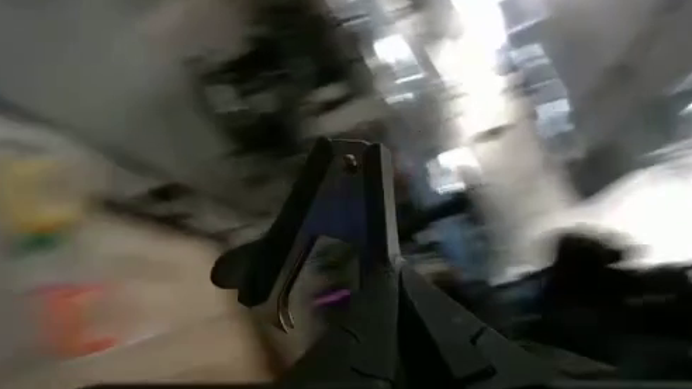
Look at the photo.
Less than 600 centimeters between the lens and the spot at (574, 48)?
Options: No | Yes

Yes

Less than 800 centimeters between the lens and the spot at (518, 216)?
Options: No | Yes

Yes

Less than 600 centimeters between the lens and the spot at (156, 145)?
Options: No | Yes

Yes

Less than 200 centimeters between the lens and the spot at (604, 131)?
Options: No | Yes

No

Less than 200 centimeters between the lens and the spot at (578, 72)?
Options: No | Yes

No

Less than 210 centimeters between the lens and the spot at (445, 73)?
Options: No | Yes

No

